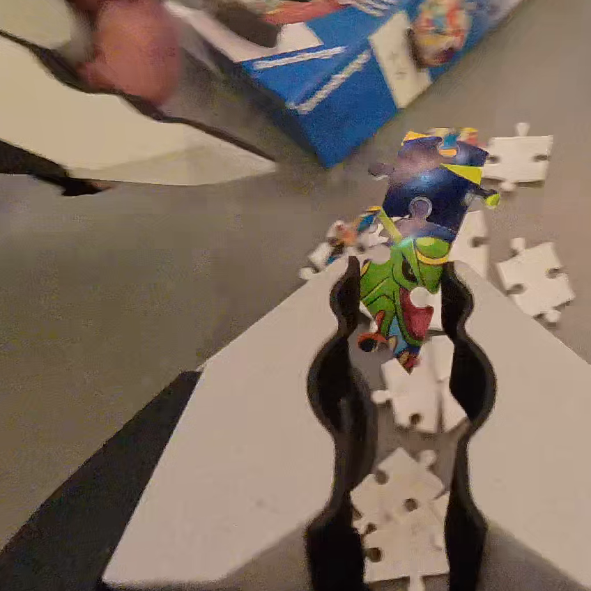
(1) Which is closer to where the photo was taken from, the spot at pixel (x=447, y=208) or the spot at pixel (x=466, y=235)?
[1] the spot at pixel (x=466, y=235)
[2] the spot at pixel (x=447, y=208)
Solution: 2
(2) How far away from the viewer does the spot at pixel (x=260, y=263) sit?
[1] 12 in
[2] 20 in
[3] 34 in
Solution: 1
(3) Camera distance of the spot at pixel (x=309, y=61)?
[1] 11 in
[2] 43 in
[3] 21 in
[4] 86 in
Solution: 1
(4) Distance of the spot at pixel (x=453, y=76) from the lens?
[1] 3 in
[2] 5 in
[3] 8 in
[4] 12 in
Solution: 4
